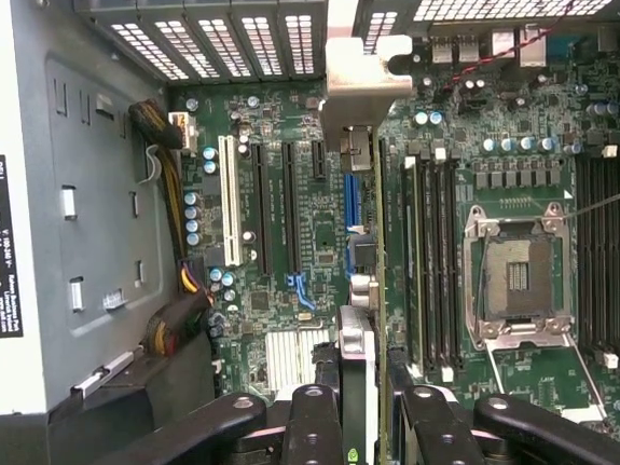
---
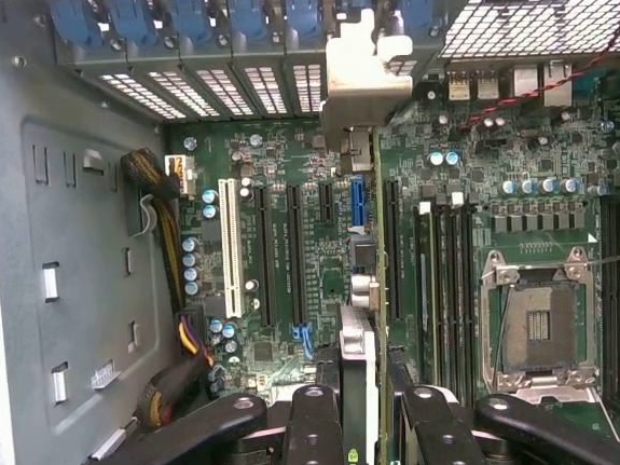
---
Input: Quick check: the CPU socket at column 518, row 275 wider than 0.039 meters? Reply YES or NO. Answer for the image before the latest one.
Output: YES
